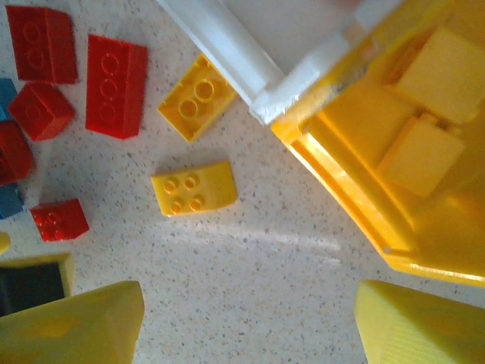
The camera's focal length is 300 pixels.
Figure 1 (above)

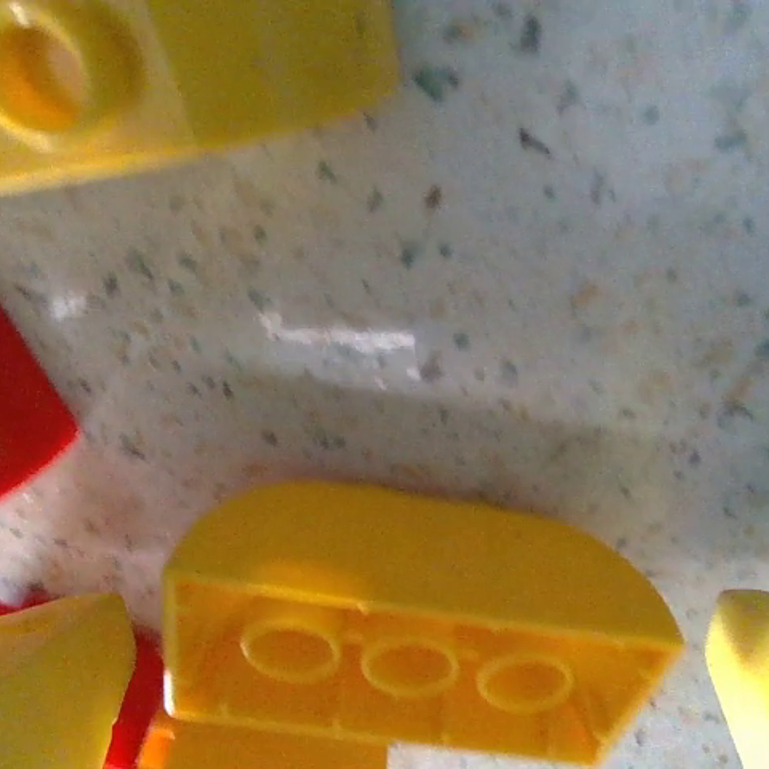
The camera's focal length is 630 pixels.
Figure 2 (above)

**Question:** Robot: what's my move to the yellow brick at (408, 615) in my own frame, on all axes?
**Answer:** 0.2 centimeters to the left, 1.3 centimeters up, 1.1 centimeters back

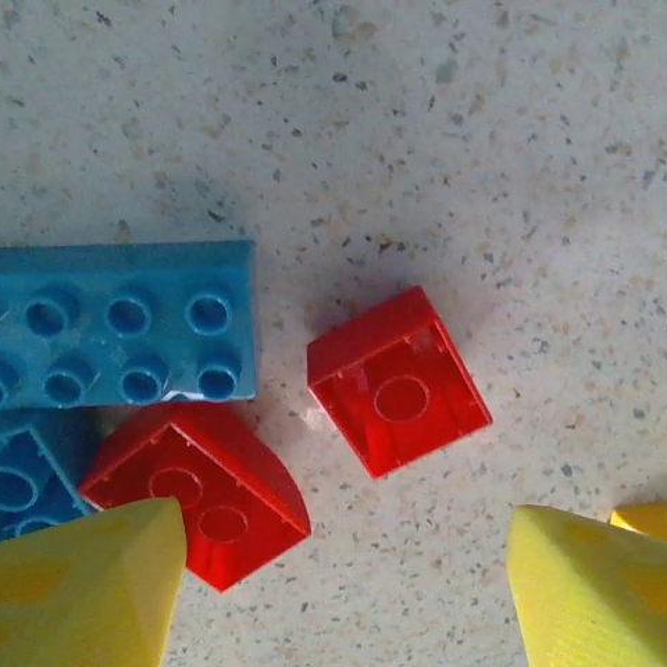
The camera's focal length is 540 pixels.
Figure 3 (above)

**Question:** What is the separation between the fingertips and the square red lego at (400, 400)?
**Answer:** 3.7 centimeters

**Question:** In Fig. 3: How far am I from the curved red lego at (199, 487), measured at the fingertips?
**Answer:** 5.0 centimeters

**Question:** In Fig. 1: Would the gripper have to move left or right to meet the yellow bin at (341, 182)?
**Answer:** right

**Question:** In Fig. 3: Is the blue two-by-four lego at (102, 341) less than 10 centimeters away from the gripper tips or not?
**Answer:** yes

